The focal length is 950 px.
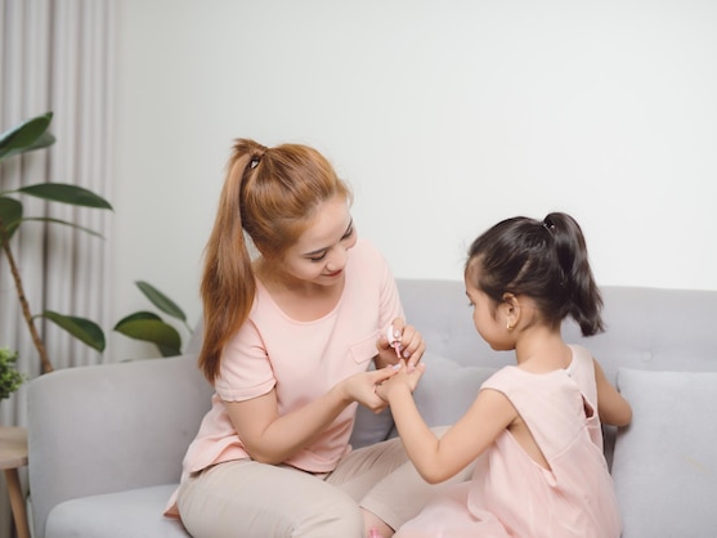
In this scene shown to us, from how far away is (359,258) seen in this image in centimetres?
210

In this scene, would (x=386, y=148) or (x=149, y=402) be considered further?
(x=386, y=148)

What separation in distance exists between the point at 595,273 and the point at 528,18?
26.9 inches

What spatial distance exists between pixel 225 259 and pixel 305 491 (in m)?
0.47

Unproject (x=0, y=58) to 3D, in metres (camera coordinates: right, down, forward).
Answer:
(-1.09, -0.64, 2.91)

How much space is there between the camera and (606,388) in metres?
1.85

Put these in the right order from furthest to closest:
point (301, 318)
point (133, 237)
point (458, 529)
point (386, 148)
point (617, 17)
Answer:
1. point (133, 237)
2. point (386, 148)
3. point (617, 17)
4. point (301, 318)
5. point (458, 529)

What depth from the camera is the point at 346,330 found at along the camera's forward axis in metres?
2.00

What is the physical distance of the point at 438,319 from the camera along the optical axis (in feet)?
7.79

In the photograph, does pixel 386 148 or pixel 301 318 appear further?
pixel 386 148

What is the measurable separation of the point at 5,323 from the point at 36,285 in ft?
0.52

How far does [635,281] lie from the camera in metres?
2.33

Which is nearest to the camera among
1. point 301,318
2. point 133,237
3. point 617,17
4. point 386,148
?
point 301,318

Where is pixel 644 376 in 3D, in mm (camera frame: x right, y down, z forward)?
(573, 216, 1907)

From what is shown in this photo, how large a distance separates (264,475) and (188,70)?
1.82 meters

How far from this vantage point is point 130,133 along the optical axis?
133 inches

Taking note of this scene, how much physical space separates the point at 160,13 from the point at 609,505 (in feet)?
7.76

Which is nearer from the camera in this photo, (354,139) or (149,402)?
(149,402)

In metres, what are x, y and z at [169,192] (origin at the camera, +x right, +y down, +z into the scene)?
(-0.65, -0.26, 3.30)

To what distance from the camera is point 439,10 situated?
2.63 metres

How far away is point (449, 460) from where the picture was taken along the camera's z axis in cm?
159

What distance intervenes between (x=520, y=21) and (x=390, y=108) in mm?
460

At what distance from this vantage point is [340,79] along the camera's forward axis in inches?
112
